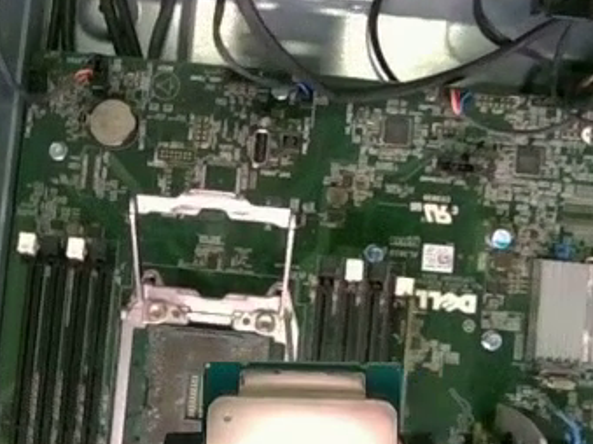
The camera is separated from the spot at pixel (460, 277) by 12.0 inches.
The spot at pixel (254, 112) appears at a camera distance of 11.8 inches.
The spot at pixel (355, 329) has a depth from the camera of 11.8 inches.
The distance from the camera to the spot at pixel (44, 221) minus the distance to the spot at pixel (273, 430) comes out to 5.7 inches.
